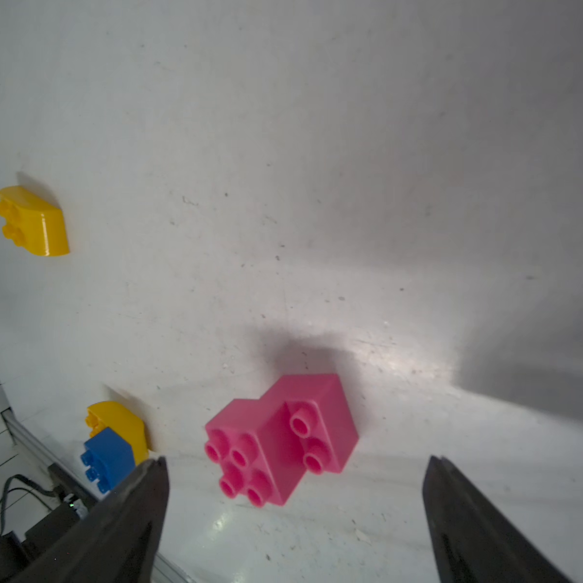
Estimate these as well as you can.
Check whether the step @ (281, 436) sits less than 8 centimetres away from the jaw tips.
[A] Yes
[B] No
A

